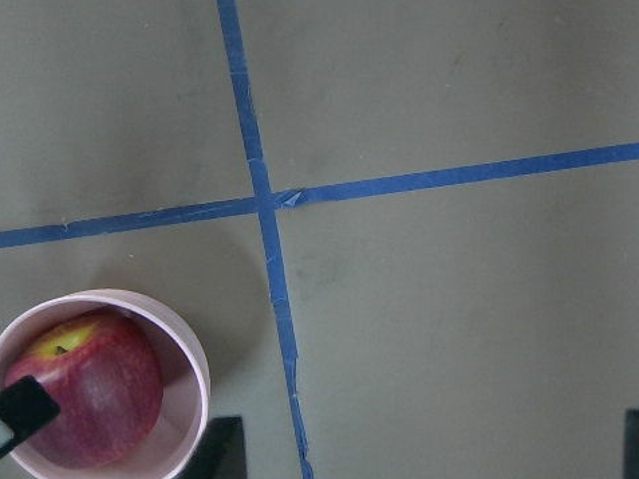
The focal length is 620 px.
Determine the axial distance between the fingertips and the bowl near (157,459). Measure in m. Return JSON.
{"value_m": 0.182}

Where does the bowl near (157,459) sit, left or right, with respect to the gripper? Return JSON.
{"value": "left"}

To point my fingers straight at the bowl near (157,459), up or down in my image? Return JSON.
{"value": "down"}

